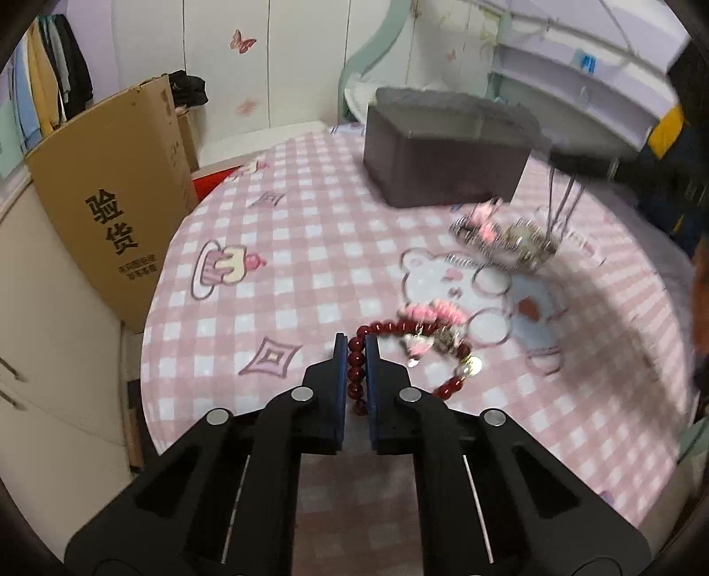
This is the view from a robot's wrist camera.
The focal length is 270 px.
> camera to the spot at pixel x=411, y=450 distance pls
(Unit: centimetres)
6.6 centimeters.
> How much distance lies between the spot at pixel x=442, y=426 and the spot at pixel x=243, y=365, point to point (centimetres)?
10.2 centimeters.
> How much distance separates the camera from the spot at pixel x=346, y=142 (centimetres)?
31.3 centimeters.
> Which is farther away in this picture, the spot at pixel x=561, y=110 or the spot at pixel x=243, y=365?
The spot at pixel x=561, y=110.
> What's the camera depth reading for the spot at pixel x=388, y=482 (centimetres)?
9.2 centimeters.
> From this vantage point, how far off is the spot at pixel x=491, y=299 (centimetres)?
16.3 centimeters.
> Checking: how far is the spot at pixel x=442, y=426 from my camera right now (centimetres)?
6.3 centimeters.
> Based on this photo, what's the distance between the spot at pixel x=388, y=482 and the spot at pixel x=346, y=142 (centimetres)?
33.7 centimeters.
